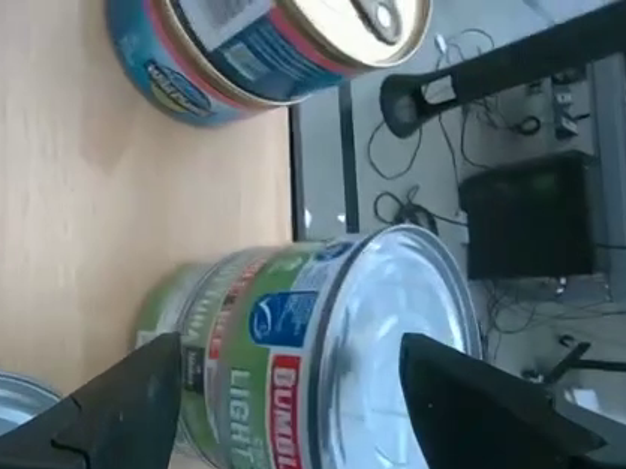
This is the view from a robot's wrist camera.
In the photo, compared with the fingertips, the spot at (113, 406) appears lower.
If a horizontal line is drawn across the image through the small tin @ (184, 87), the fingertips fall below it.
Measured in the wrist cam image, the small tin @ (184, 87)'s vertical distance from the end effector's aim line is 5.6cm up.
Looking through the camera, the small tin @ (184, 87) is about 17.1cm away.
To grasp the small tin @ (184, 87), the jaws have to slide left.
